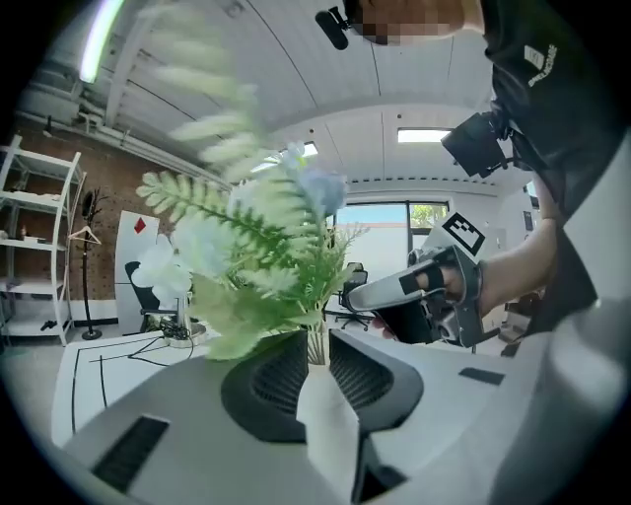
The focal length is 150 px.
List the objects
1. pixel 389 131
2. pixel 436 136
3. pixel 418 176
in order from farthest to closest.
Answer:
pixel 418 176 > pixel 389 131 > pixel 436 136

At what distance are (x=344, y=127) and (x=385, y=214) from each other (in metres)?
2.04

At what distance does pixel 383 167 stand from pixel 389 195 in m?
0.69

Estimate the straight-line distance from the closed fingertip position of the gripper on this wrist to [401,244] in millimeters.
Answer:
3338

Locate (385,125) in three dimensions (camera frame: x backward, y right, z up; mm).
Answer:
(-1460, 865, 1679)

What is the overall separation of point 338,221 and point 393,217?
1259 mm

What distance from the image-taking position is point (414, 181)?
2563mm

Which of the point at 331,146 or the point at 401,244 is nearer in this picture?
the point at 331,146

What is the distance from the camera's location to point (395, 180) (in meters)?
2.69

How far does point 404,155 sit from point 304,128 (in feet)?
5.30

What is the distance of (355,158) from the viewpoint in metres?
2.21

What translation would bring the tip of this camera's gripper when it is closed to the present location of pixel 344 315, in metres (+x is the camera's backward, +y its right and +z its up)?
(-2.862, 0.552, -1.191)

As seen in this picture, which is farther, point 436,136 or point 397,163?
point 397,163

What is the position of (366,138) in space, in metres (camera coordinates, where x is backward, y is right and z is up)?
(-1.745, 0.689, 1.672)

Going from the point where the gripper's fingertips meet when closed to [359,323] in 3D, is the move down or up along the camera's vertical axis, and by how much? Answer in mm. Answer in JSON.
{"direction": "down", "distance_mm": 1318}

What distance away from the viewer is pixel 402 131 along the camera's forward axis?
119.0cm

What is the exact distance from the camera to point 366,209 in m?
3.26

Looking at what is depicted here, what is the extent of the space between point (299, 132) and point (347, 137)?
0.69 m

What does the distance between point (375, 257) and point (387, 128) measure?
2.38 meters

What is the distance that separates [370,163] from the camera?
7.556ft

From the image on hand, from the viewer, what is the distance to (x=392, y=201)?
3.04 meters

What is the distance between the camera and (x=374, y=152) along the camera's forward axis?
6.604ft

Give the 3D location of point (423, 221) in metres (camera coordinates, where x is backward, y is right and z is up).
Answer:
(-2.786, 2.280, 0.744)

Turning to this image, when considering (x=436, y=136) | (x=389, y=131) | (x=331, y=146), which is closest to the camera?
(x=436, y=136)

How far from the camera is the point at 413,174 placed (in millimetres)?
2376
